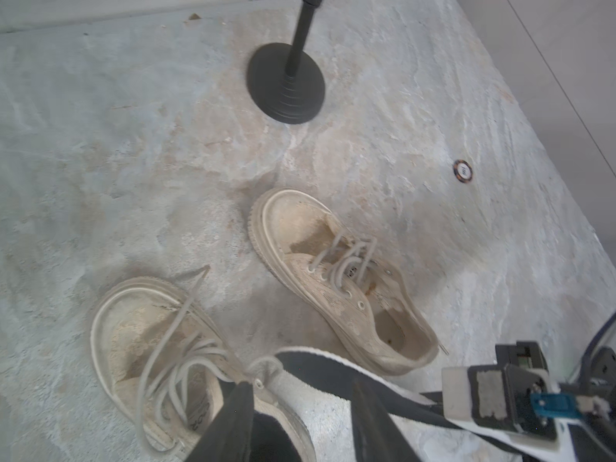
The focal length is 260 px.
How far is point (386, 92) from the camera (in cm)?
42.2
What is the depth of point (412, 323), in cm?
27.8
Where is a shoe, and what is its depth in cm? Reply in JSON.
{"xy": [328, 266], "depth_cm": 25.3}
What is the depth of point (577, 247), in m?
0.49
